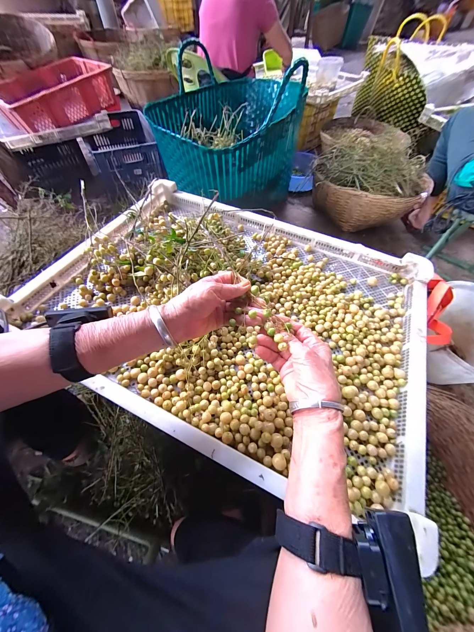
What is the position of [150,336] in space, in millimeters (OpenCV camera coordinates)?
(-103, 24, 269)

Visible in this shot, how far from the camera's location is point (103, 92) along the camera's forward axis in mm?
1035

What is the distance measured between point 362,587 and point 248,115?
5.037ft

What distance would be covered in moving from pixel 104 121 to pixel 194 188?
0.651 metres

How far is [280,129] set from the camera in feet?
2.548

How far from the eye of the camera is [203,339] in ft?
1.376

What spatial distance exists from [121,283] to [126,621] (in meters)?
0.495

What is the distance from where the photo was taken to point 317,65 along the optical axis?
1.360 metres

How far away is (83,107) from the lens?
1072 mm

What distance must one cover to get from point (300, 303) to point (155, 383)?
0.347 metres

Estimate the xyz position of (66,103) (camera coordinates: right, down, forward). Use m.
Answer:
(-0.771, -0.962, 1.015)

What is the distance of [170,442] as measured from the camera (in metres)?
0.539

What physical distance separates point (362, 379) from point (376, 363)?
1.86 inches

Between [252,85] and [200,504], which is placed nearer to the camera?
[200,504]

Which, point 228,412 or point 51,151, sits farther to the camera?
point 51,151

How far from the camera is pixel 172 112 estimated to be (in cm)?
89.2

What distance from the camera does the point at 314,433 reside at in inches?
9.25

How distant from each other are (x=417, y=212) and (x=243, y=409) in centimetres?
127.1

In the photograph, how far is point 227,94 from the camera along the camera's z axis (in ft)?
3.456

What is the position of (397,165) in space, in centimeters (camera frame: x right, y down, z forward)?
(66.9, -62.8, 93.7)

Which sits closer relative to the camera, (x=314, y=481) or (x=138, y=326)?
(x=314, y=481)

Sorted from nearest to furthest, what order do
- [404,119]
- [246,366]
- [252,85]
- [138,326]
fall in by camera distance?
[138,326]
[246,366]
[252,85]
[404,119]

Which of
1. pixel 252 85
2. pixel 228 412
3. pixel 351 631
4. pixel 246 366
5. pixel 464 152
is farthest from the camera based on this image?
pixel 252 85
